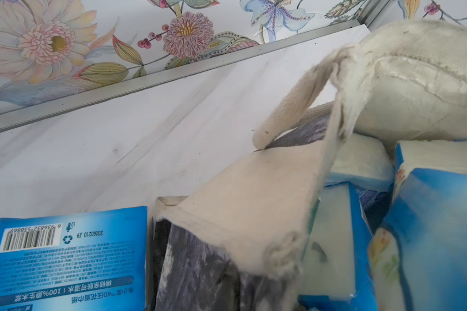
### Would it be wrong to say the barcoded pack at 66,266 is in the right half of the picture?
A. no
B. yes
B.

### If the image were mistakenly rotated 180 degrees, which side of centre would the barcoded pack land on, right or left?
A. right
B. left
A.

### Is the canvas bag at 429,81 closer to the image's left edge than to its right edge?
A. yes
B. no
B.

